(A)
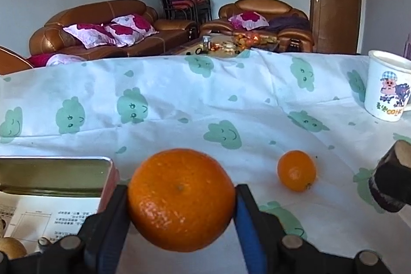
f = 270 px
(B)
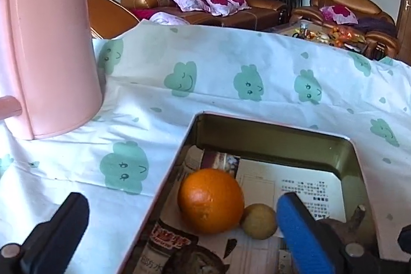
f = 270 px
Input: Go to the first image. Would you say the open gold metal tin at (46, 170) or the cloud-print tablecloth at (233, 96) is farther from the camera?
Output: The cloud-print tablecloth.
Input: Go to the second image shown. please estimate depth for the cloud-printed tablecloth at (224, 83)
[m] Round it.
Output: Roughly 0.37 m.
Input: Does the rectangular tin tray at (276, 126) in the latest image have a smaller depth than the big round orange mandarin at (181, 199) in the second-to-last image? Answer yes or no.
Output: No.
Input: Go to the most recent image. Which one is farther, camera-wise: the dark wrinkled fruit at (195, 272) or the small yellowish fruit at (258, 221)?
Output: The small yellowish fruit.
